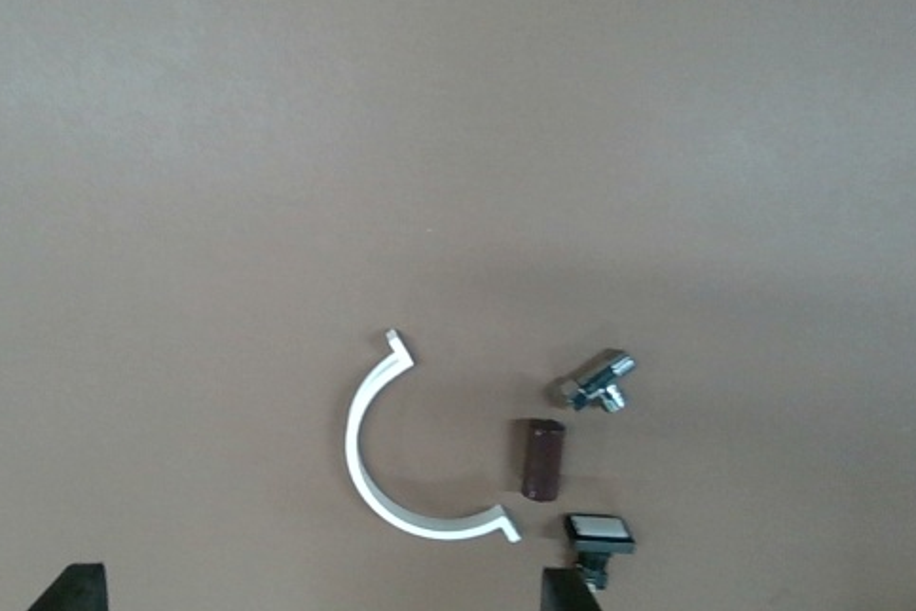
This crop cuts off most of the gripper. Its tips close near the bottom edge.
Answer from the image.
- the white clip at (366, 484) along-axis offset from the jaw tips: 41.9 centimetres
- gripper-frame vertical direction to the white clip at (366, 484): down
